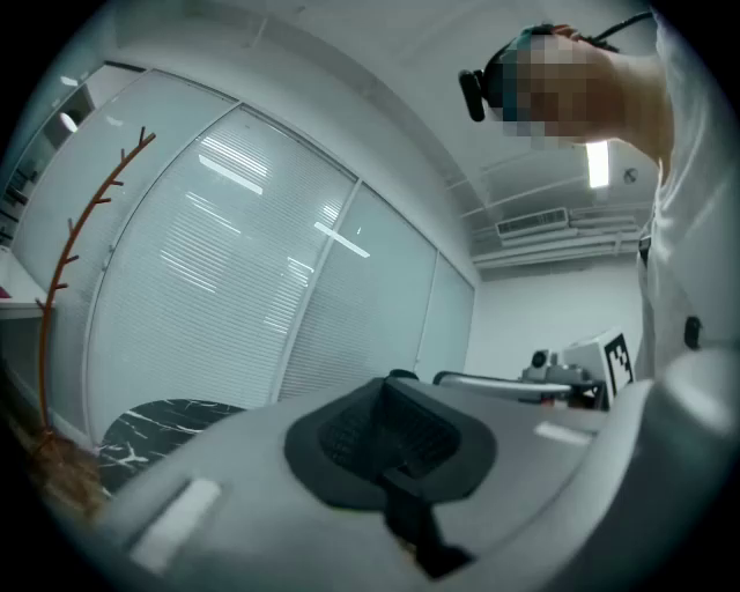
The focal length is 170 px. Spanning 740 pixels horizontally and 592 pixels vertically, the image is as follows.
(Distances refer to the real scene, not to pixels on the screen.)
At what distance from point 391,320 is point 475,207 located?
8.470 feet

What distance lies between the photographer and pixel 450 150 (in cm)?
175.9

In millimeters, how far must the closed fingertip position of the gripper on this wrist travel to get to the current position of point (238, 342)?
1030

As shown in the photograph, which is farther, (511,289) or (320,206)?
(511,289)

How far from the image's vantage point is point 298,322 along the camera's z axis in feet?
3.321

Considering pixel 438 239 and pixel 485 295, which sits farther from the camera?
pixel 485 295

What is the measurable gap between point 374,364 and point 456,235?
2.226 metres

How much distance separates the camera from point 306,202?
3.600 ft

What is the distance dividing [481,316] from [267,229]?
306.3 cm

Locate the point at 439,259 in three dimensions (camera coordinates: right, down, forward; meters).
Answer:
(0.850, -0.446, 2.102)

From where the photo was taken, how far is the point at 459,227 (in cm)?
256.0

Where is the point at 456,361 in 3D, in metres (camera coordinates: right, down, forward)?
(1.168, 0.933, 2.221)

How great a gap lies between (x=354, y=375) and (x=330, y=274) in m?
0.763

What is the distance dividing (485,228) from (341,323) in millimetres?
3023

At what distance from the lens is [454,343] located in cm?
221.1

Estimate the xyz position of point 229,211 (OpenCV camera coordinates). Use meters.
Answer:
(-0.837, -0.492, 0.795)

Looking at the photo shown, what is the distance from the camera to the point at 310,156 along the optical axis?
3.669ft

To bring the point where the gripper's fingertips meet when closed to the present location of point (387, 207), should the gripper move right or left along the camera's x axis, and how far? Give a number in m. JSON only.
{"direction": "right", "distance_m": 0.142}

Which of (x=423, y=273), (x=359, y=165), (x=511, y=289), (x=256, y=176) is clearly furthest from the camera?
(x=511, y=289)

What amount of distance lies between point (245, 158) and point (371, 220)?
107.5cm

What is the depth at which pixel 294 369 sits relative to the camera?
96.9 centimetres

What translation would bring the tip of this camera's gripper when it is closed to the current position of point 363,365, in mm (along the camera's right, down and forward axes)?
(-78, 500, 1186)

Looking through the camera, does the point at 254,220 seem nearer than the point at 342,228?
Yes

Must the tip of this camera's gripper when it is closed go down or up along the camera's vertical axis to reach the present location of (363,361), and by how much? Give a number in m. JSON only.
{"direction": "down", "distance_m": 0.463}

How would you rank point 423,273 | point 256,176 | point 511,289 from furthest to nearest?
point 511,289 → point 423,273 → point 256,176

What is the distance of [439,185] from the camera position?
91.74 inches

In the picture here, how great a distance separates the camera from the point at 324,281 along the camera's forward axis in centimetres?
114.6
